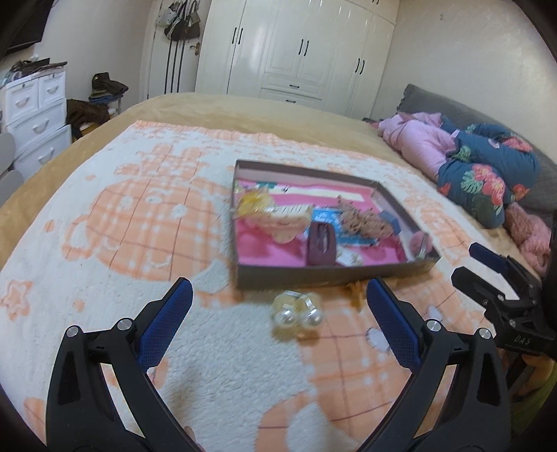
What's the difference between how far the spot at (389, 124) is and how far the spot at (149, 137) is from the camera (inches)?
27.2

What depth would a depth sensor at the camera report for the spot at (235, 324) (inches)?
6.8

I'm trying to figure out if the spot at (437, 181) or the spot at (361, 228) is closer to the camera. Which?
spot at (361, 228)

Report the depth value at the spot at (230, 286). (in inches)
8.2

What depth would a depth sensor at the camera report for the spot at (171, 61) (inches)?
83.2

